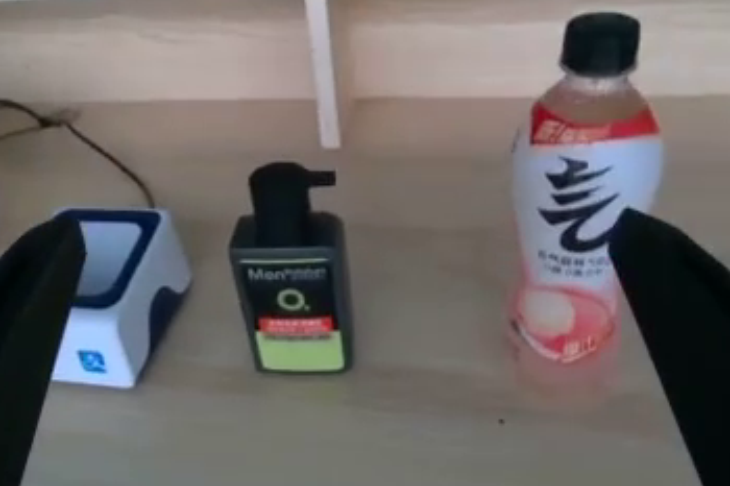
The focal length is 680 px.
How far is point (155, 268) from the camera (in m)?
0.449
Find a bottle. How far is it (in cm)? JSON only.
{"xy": [589, 144], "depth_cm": 25.5}
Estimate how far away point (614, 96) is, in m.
0.254
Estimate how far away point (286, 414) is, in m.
0.411
